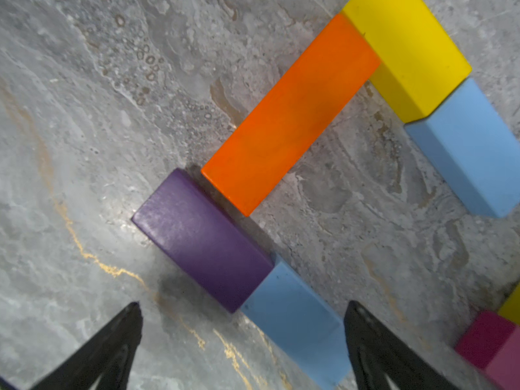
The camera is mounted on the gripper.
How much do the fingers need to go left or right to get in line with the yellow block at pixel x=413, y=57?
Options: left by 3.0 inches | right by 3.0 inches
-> right by 3.0 inches
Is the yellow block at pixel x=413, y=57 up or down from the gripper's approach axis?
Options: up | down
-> up
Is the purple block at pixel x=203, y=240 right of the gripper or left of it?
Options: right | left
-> left
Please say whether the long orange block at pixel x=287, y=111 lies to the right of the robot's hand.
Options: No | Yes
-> Yes
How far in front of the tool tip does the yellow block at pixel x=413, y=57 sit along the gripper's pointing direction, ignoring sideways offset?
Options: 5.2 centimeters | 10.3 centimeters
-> 5.2 centimeters
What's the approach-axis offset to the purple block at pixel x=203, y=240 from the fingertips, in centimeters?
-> 1.4 centimeters
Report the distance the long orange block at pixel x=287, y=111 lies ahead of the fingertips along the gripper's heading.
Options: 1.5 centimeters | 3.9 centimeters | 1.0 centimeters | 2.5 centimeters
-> 3.9 centimeters
